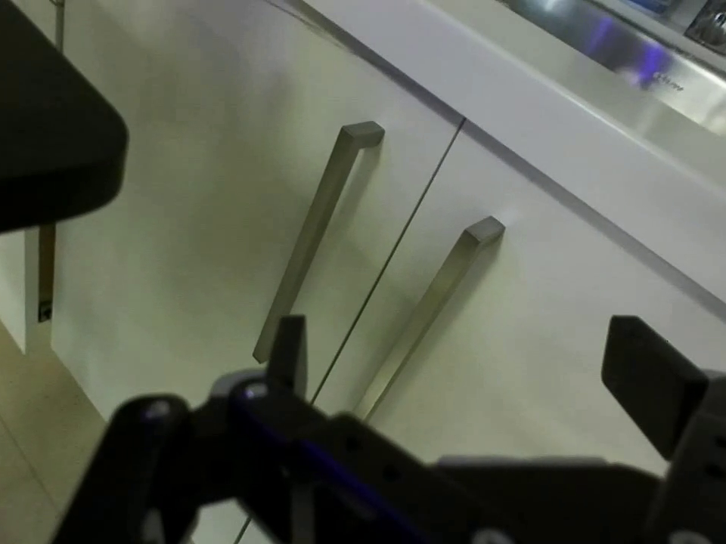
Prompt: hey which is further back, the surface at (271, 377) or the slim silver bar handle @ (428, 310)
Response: the slim silver bar handle @ (428, 310)

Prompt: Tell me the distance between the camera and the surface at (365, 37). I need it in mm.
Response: 333 mm

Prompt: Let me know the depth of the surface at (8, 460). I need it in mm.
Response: 907 mm

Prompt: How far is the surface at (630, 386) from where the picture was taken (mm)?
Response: 147 mm

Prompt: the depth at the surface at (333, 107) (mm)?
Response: 394 mm

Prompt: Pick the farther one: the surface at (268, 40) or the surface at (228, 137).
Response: the surface at (228, 137)

